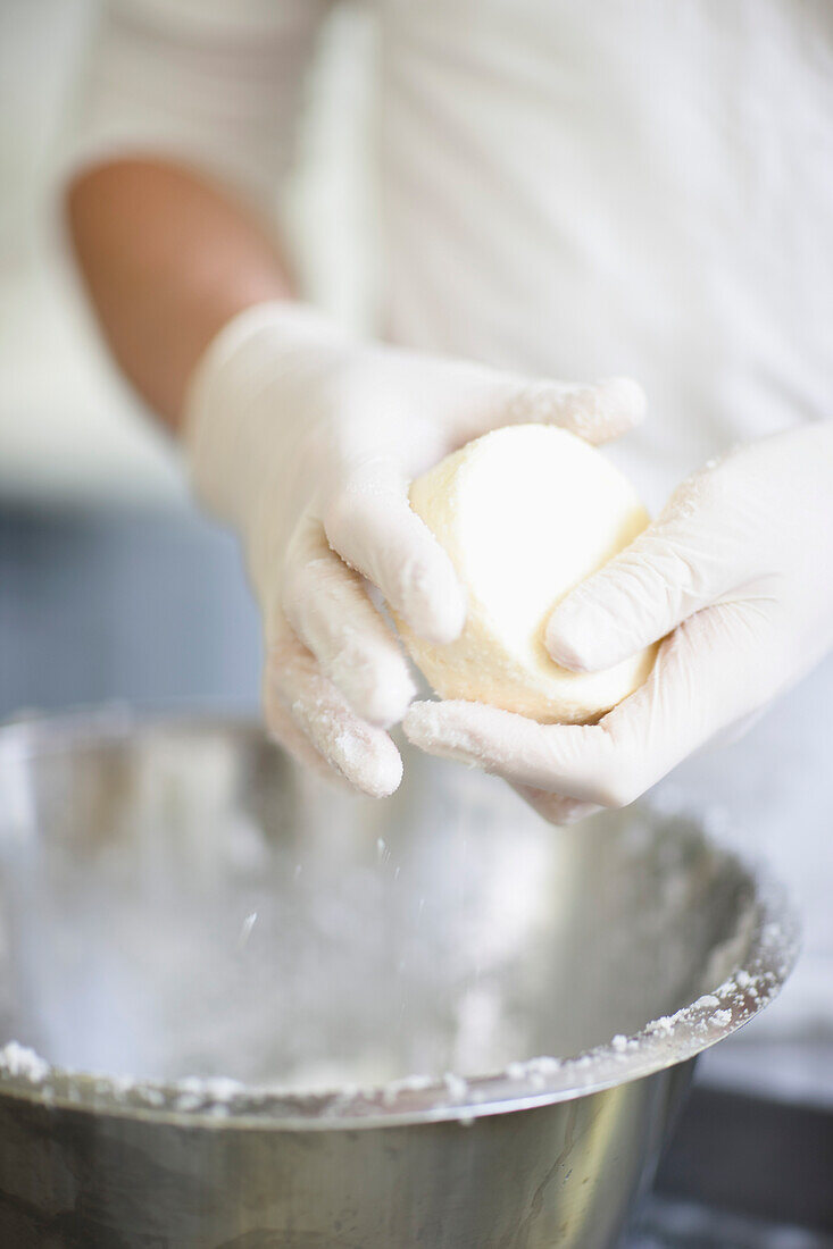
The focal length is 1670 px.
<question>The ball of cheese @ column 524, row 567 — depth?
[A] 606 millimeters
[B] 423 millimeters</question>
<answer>[B] 423 millimeters</answer>
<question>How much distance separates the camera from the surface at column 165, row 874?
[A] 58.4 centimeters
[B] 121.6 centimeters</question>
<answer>[A] 58.4 centimeters</answer>
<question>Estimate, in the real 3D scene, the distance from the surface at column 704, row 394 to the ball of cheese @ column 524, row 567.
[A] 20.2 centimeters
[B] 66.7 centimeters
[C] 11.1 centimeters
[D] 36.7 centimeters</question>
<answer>[A] 20.2 centimeters</answer>
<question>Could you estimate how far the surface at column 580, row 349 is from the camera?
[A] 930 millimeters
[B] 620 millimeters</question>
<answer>[B] 620 millimeters</answer>
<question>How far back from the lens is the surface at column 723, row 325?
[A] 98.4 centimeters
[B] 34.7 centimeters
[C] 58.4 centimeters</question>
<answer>[C] 58.4 centimeters</answer>
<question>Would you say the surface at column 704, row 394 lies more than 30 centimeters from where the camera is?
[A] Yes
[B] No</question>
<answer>[A] Yes</answer>
